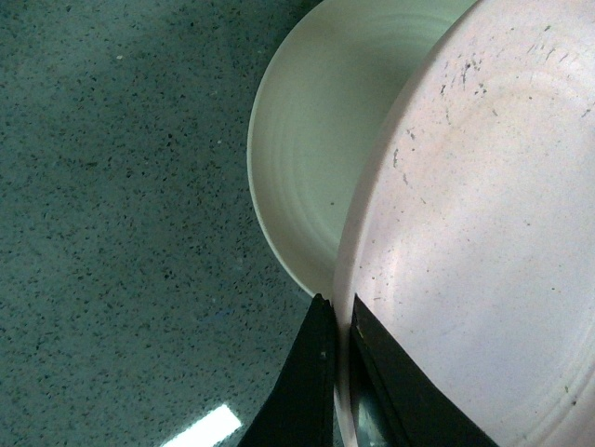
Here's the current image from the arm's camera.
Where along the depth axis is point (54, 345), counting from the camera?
0.222 m
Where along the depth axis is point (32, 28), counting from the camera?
0.216 m
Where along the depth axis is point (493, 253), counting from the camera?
0.135 m
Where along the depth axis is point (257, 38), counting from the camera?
0.234 m
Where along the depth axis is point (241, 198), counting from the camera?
0.235 m
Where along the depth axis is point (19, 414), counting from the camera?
0.220 m
